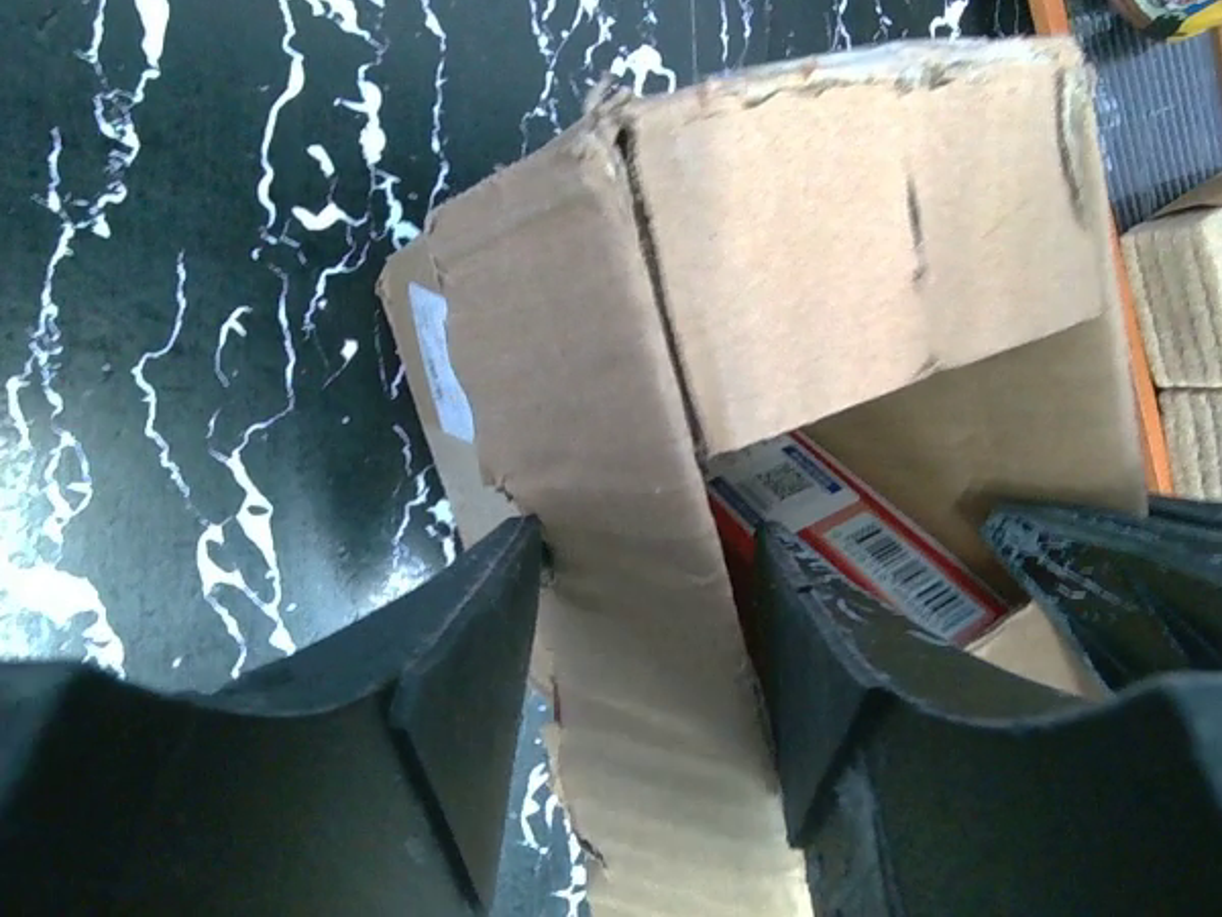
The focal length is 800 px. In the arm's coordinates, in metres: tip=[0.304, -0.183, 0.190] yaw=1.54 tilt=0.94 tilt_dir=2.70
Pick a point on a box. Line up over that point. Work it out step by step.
Box: pixel (1214, 263)
Going straight down, the gripper lands at: (644, 538)
Error right in the image ≈ 0.409 m
Error up in the image ≈ 0.107 m
Image right, in the arm's axes = (cos(yaw), sin(yaw)) = (cos(1.54), sin(1.54)) = (0.031, 1.000)
Image up, in the arm's axes = (-sin(yaw), cos(yaw)) = (-1.000, 0.031)
Move = error right × image right + error up × image up = 0.409 × (0.031, 1.000) + 0.107 × (-1.000, 0.031) = (-0.094, 0.412) m
Goal = tip + move = (0.304, -0.183) + (-0.094, 0.412) = (0.210, 0.229) m
Distance to move = √((-0.094)² + 0.412²) = 0.423 m
Lined up before the move (within 0.02 m)? 0.423 ≥ 0.02, so no
